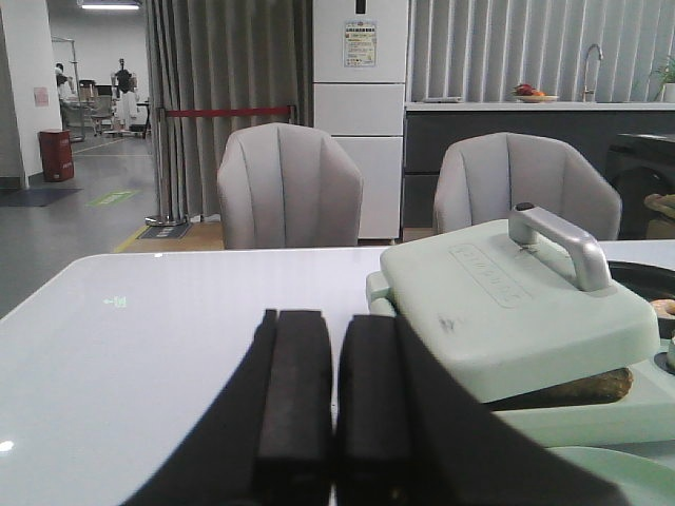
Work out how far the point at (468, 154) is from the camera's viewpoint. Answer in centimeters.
approx. 142.4 cm
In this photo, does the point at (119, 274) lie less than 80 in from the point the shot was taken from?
yes
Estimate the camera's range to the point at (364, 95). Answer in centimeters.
approx. 327.2 cm
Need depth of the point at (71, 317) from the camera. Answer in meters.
approx. 0.652 m
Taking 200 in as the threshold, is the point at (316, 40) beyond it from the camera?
no
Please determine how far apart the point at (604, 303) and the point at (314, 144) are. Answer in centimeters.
approx. 147.5 cm
